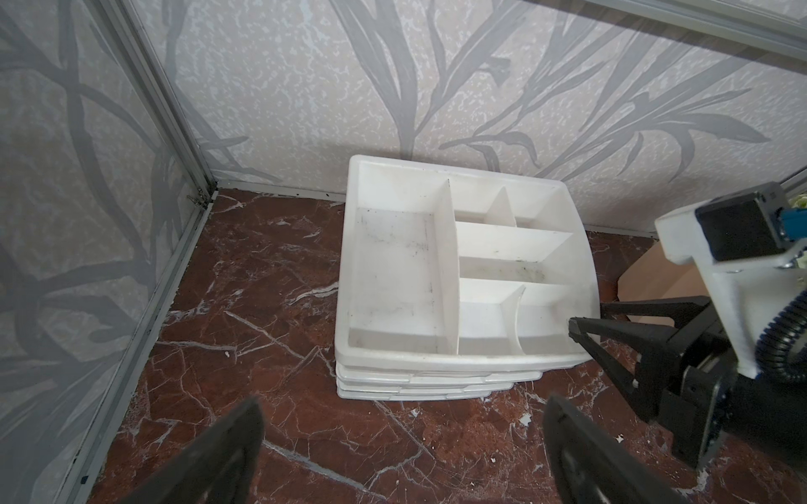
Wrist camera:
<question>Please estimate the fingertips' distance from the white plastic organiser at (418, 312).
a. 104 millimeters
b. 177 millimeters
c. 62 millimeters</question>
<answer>b</answer>
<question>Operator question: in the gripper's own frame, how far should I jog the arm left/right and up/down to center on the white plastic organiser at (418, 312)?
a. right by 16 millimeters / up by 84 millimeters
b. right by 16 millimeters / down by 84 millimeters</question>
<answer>b</answer>
